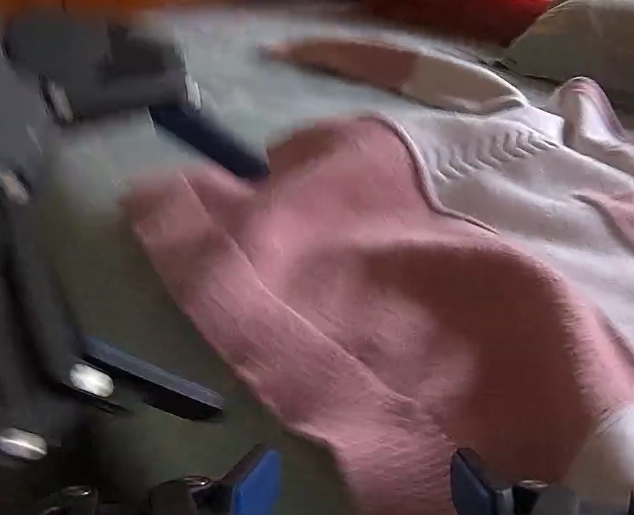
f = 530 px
Between point [362, 16] and point [97, 384], which is nearer the lens?
[1] point [362, 16]
[2] point [97, 384]
Answer: [2] point [97, 384]
Is point [137, 263] less than 5.9 inches away from where the picture was taken?
[1] No
[2] Yes
Answer: [1] No
Where along the depth axis is point [277, 109], counting from the camera?
[1] 29 inches
[2] 19 inches
Answer: [2] 19 inches
